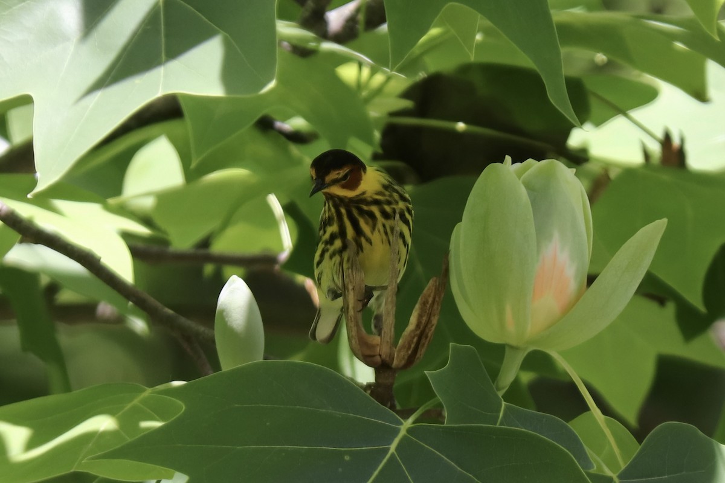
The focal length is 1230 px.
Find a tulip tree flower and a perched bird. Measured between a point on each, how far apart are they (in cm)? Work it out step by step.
Tulip tree flower: at (537, 261), depth ≈ 36.4 cm
Perched bird: at (359, 224), depth ≈ 48.9 cm
Offset in the image plane ≈ 5.5 cm
Depth offset = 48.9 - 36.4 = 12.5 cm
Total distance = √(offset in the image plane² + depth offset²) = √(5.5² + 12.5²) = 13.7 cm
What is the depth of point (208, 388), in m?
0.364
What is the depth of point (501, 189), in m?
0.360
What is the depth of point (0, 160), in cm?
60.6
